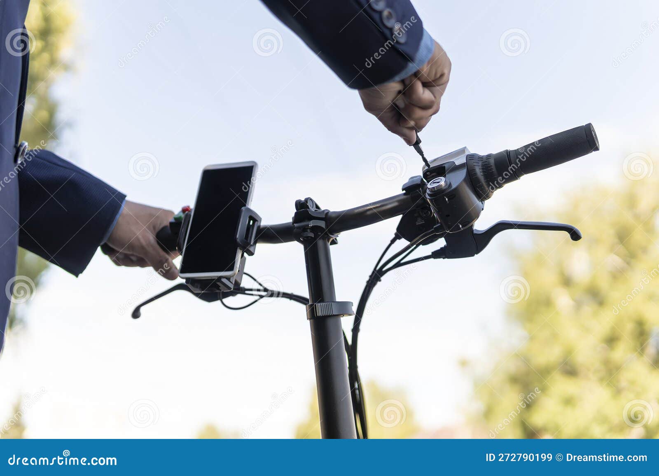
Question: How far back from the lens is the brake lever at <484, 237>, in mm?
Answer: The depth is 685 millimeters.

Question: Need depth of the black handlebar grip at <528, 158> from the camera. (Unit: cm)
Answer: It's roughly 64.5 centimeters from the lens.

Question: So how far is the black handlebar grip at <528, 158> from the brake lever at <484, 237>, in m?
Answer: It's about 0.096 meters.

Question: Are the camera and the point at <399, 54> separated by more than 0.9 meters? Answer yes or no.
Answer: no

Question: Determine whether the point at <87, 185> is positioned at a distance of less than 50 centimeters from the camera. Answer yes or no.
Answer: no

